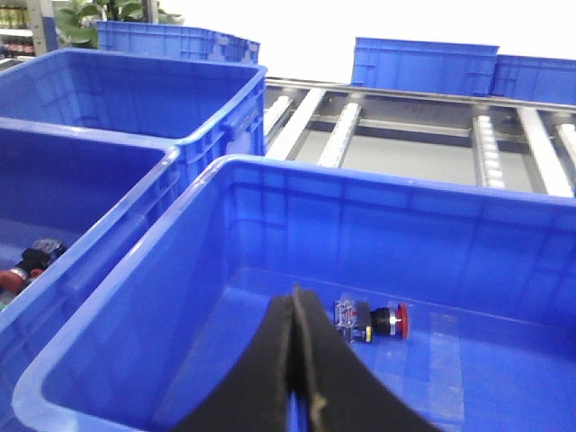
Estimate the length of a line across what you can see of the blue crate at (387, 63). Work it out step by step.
Actual size ≈ 42.1 cm
Edge pixels: (354, 60), (493, 71)
Size in the image = sqrt((493 - 354)^2 + (71 - 60)^2) = 139 px
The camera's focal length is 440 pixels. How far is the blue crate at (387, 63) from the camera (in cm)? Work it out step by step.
Distance from the camera = focal length * actual size / size in the image = 440 * 42.1 / 139 = 133.3 cm
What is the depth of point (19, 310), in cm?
31.3
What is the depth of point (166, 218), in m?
0.40
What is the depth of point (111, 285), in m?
0.33
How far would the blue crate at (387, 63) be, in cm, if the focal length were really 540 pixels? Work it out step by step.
Distance from the camera = focal length * actual size / size in the image = 540 * 42.1 / 139 = 163.6 cm
